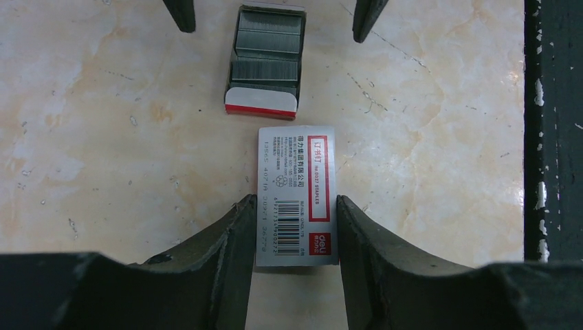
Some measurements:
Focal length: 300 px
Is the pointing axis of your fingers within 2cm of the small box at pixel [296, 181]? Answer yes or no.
yes
